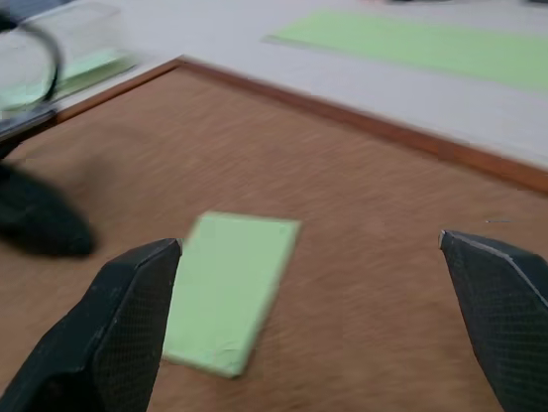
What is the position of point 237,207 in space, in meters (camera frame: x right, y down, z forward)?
(-0.019, 0.001, 0.202)

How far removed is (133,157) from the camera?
255 millimetres

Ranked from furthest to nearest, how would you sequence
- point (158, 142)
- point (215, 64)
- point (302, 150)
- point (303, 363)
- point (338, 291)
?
point (215, 64), point (158, 142), point (302, 150), point (338, 291), point (303, 363)

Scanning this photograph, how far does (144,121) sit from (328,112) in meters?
0.137

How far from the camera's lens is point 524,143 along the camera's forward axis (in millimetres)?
228

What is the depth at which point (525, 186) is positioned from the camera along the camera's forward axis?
0.601 feet

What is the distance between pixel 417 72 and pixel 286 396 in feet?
0.913

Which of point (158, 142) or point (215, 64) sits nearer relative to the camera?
point (158, 142)

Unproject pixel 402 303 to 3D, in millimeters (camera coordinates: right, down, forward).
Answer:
(49, 37, 147)

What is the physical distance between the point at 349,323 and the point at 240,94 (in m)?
0.209

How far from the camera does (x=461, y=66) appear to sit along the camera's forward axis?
12.41 inches

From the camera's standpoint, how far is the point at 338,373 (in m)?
0.131

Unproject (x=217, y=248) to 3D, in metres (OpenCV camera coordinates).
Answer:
(-0.026, 0.020, 0.182)

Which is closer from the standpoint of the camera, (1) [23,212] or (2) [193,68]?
(1) [23,212]

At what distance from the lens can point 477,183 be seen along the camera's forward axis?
0.191 meters

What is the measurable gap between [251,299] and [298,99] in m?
0.166

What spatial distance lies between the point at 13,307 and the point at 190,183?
10.3 cm

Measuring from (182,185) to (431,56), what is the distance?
25.0 centimetres

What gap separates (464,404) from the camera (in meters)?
0.118

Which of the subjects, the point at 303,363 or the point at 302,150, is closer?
the point at 303,363

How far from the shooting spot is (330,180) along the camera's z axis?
20.8 centimetres

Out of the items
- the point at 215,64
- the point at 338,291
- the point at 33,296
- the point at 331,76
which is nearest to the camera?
the point at 338,291

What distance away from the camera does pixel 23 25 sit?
0.720 ft
